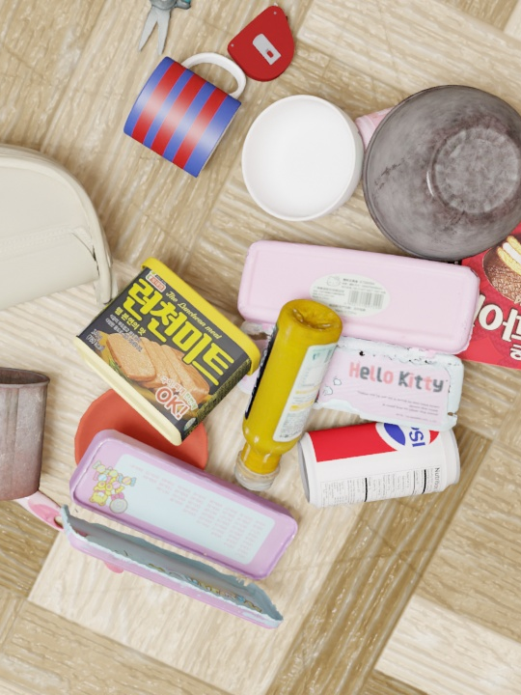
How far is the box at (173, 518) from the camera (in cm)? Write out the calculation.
Opposite edges: (60, 512), (280, 614)
Real size ~ 21.0 cm
Size in the image = sqrt((280 - 60)**2 + (614 - 512)**2) = 242 px
Focal length ~ 890 px
Distance from the camera = focal length * real size / size in the image = 890 * 21.0 / 242 = 77.2 cm
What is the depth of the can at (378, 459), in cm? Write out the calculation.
Opposite edges: (301, 470), (457, 450)
Real size ~ 14.3 cm
Size in the image = sqrt((457 - 301)**2 + (470 - 450)**2) = 157 px
Distance from the camera = focal length * real size / size in the image = 890 * 14.3 / 157 = 81.1 cm
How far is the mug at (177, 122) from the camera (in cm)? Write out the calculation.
Opposite edges: (217, 53), (157, 154)
Real size ~ 10.2 cm
Size in the image = sqrt((217 - 157)**2 + (154 - 53)**2) = 117 px
Distance from the camera = focal length * real size / size in the image = 890 * 10.2 / 117 = 77.6 cm
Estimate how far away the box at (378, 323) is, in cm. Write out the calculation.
Opposite edges: (237, 297), (471, 335)
Real size ~ 20.5 cm
Size in the image = sqrt((471 - 237)**2 + (335 - 297)**2) = 237 px
Distance from the camera = focal length * real size / size in the image = 890 * 20.5 / 237 = 77.0 cm
